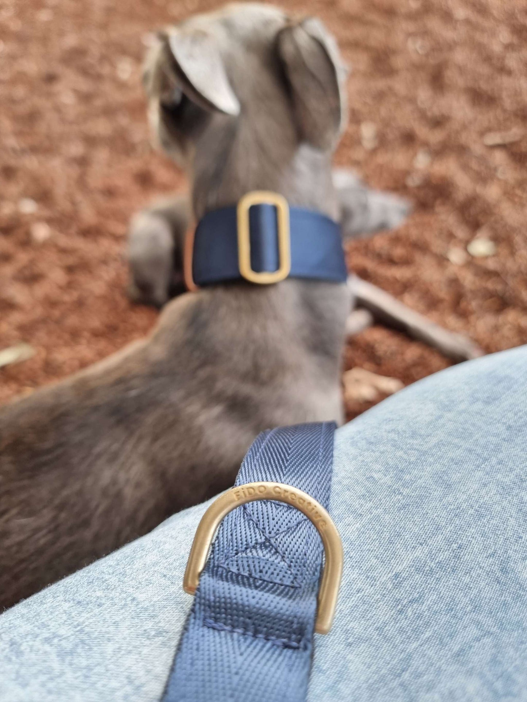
Q1. Depth of the brass d-ring at (x=295, y=502) from the viewer?
A1. 7.3 inches

Q2. What distance is point (x=398, y=596) from the camera at?
A2. 7.6 inches

Q3. distance the brass d-ring at (x=295, y=502) and point (x=99, y=580)
A3. 2.1 inches

Q4. Is distance camera to point (x=167, y=578) smaller than 20 inches? Return a boolean.
A4. true

Q5. What's the 3D distance point (x=167, y=578) to point (x=463, y=457)?
A5. 3.3 inches

